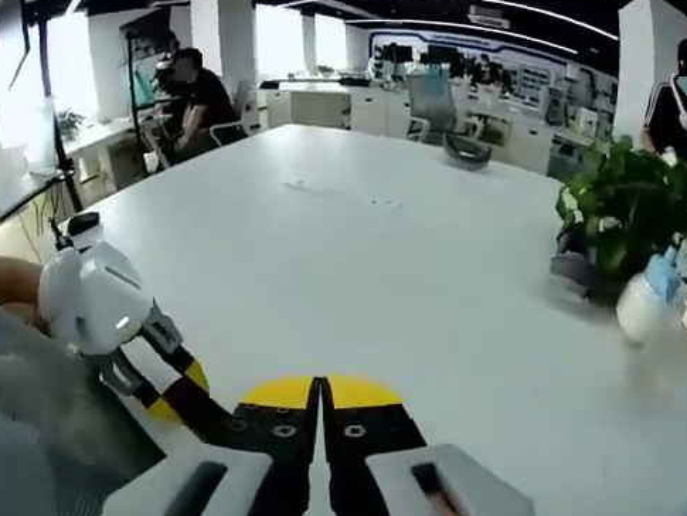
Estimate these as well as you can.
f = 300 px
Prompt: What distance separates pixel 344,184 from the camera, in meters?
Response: The camera is separated from pixel 344,184 by 0.724 meters.

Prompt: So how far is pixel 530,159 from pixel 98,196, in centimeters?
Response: Pixel 530,159 and pixel 98,196 sit about 412.3 centimeters from each other.

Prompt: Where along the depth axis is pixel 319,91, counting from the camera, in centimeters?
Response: Relative to the camera, pixel 319,91 sits at a depth of 291.9 centimeters.

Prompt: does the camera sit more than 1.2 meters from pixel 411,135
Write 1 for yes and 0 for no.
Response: 1

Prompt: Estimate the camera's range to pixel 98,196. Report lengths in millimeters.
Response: The depth of pixel 98,196 is 2175 millimeters.

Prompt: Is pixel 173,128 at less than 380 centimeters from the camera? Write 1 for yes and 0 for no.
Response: 1

